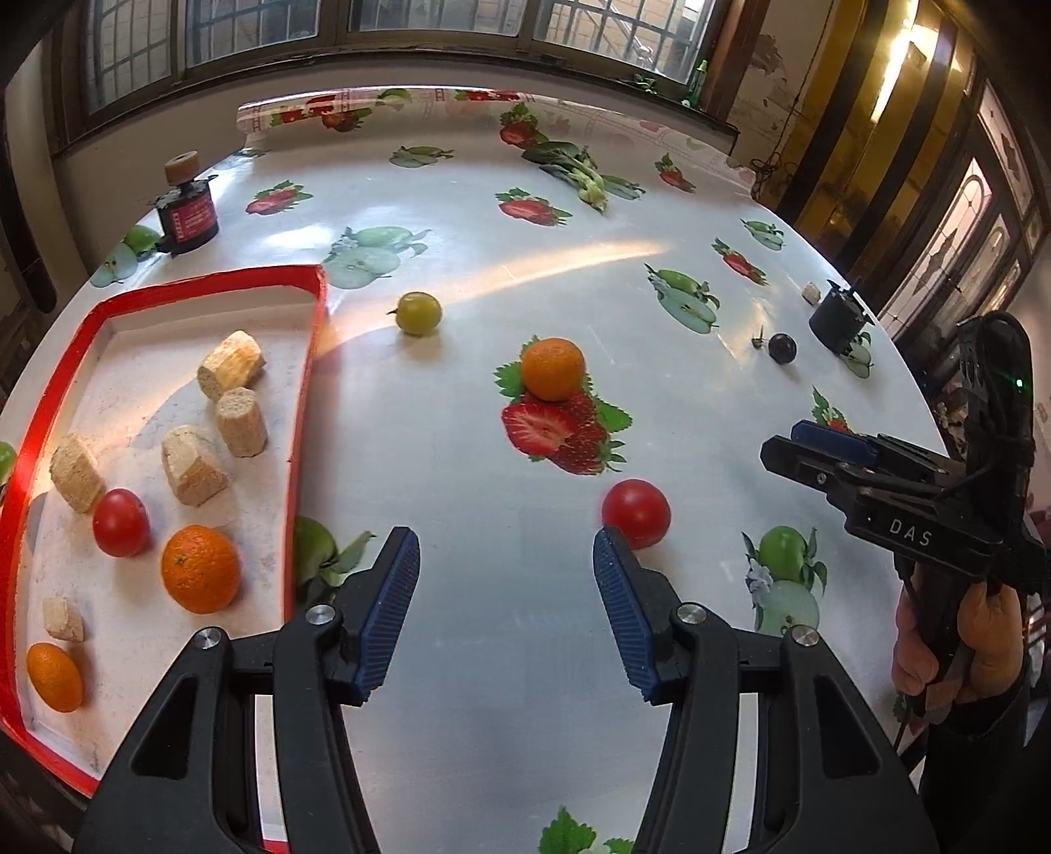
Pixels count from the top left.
**Question:** In the photo, is the dark plum right or left of the green fruit at pixel (419,313)?
[1] right
[2] left
**Answer:** 1

**Question:** Is the green fruit at pixel (419,313) narrow enough to grasp if the fingers open to 10 millimeters?
[1] Yes
[2] No
**Answer:** 2

